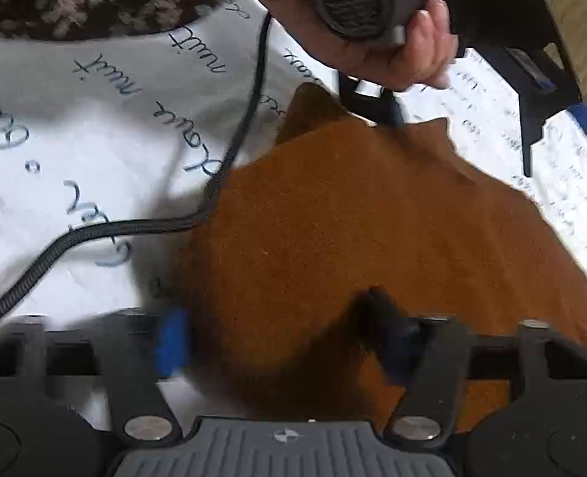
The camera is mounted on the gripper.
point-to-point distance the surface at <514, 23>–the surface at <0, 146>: 250 millimetres
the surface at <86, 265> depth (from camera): 133 millimetres
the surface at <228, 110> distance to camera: 220 millimetres
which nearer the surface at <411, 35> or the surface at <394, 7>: the surface at <394, 7>
